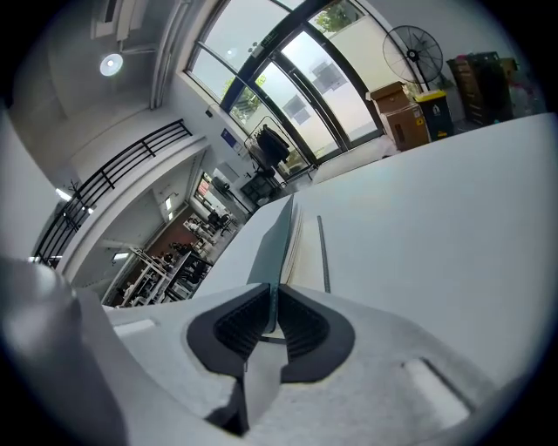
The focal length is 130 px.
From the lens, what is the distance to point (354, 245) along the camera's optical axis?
16.6 cm

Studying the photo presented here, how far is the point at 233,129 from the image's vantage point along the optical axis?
2.70 metres

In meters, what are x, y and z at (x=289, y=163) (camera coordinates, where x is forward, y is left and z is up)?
(3.299, -0.366, 1.477)

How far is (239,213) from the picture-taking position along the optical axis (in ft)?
14.19

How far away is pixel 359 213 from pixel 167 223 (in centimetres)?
677.1

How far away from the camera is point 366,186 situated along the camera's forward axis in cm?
22.0

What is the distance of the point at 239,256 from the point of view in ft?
1.29

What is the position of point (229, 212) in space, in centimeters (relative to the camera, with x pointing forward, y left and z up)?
(501.5, 181.1, 29.0)

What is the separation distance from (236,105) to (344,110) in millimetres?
2387

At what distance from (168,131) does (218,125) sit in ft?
5.34

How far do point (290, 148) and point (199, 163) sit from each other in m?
3.23

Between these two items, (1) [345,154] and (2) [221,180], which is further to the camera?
(2) [221,180]

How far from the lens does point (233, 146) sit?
10.067 ft

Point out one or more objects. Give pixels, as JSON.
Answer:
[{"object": "pale pages", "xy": [304, 248]}, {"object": "cover", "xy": [277, 239]}]

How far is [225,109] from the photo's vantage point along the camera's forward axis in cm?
258.4

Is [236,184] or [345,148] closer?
[345,148]

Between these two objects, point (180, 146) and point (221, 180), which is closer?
point (180, 146)

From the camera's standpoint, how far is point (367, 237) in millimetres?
158
